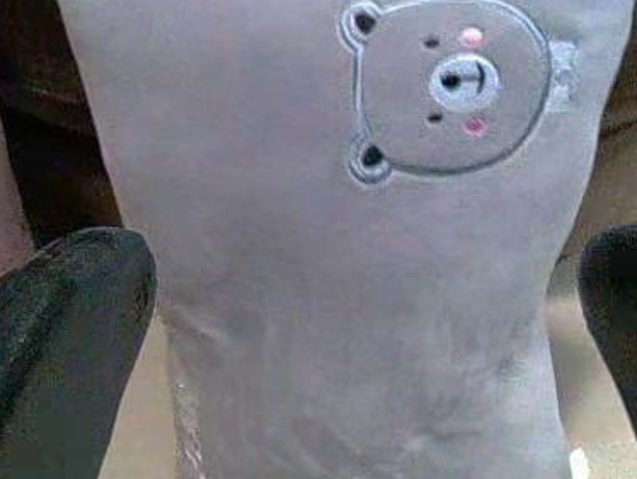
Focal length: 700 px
What's nearer the camera in this picture, the spot at pixel (431, 219) or the spot at pixel (317, 457)?
the spot at pixel (431, 219)
What is the depth value of the spot at pixel (351, 103), in m?
~0.276 metres
Depth to the spot at pixel (261, 471), please. Use m.
~0.353 metres
Guess how far the spot at pixel (615, 208) is from the lens. Use m.
~0.588 metres
